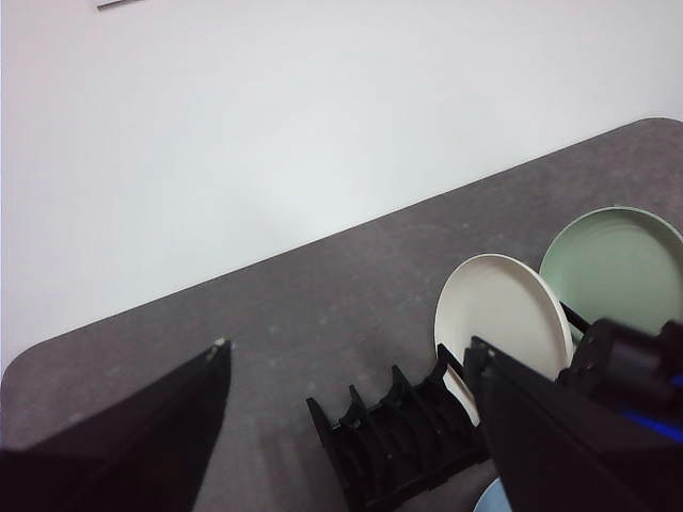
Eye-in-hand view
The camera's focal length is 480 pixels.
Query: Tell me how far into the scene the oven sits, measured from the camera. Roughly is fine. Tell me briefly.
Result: I don't see any oven in this image.
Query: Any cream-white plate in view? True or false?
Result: true
